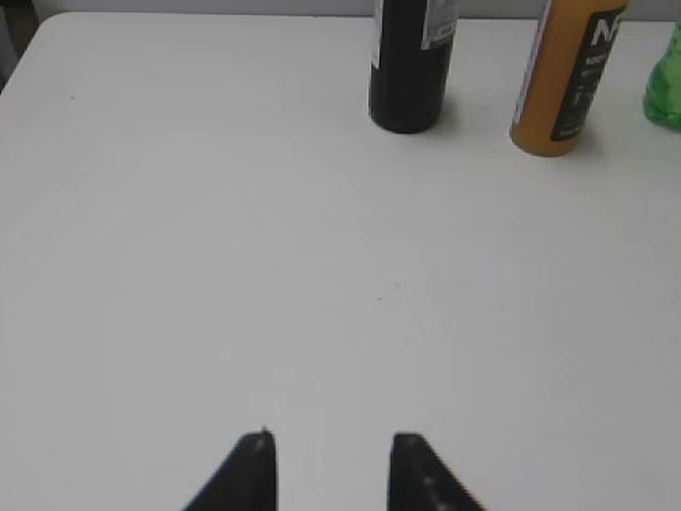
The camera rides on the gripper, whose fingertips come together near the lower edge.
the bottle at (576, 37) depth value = 17.9 inches
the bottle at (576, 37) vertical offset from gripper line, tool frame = up 3.2 inches
